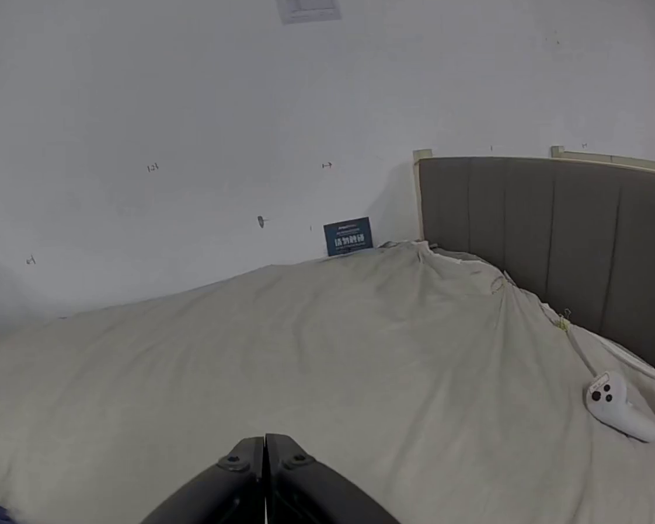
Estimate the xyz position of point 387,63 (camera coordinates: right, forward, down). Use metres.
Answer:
(0.252, 1.120, -0.750)

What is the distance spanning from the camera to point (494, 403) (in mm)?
403

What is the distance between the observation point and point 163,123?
100.2cm

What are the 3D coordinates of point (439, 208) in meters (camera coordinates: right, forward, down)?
(0.360, 1.030, -0.175)

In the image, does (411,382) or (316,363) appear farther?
(316,363)

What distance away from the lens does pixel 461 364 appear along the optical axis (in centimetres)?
49.4

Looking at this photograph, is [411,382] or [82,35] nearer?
[411,382]

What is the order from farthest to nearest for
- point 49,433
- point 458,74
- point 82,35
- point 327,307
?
point 458,74, point 82,35, point 327,307, point 49,433

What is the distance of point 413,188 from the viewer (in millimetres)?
1262

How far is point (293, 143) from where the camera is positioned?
3.692ft

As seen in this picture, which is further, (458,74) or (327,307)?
(458,74)

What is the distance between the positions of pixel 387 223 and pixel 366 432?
965mm

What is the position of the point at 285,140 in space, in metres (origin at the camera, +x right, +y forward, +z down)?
(-0.137, 1.117, -0.427)

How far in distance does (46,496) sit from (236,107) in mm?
1176

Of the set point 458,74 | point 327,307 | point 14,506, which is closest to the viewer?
point 14,506

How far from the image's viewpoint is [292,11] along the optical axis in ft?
3.27

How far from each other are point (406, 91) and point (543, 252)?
845 mm

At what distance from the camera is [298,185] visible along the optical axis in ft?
3.82

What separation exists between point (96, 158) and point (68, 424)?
950 mm

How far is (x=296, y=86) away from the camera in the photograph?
107.5 cm

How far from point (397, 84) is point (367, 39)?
0.21 m

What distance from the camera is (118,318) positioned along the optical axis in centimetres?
89.6

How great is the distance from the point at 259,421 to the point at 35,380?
2.036 feet
